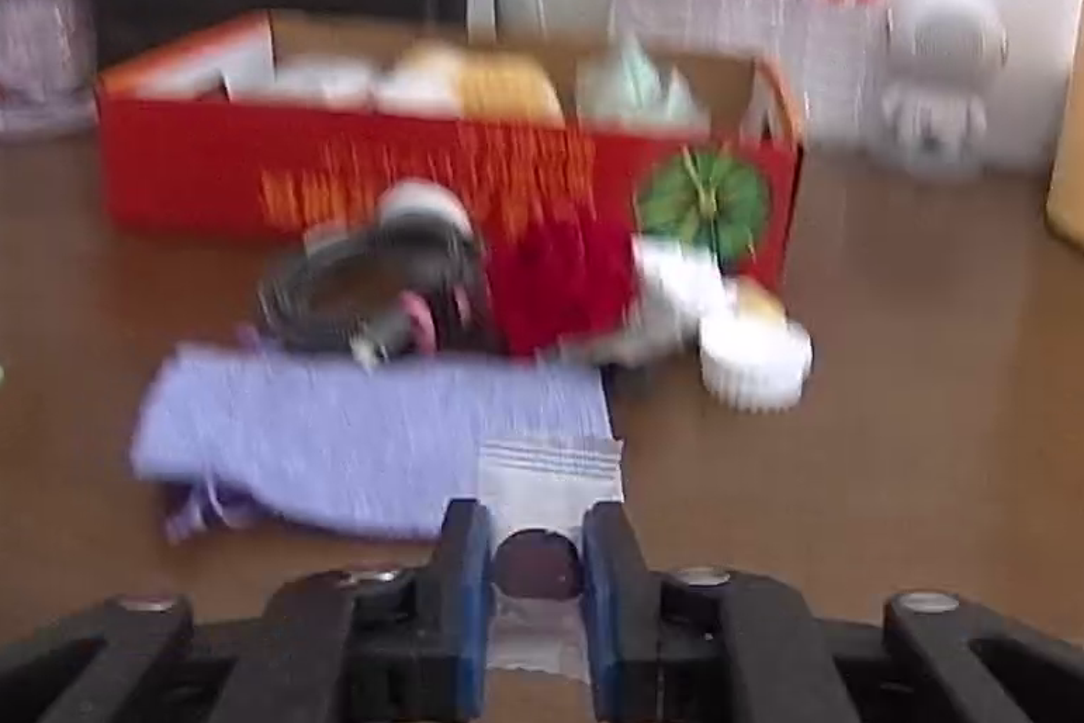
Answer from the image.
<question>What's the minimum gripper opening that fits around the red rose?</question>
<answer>Approx. 0.051 m</answer>
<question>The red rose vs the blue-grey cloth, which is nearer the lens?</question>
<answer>The blue-grey cloth</answer>
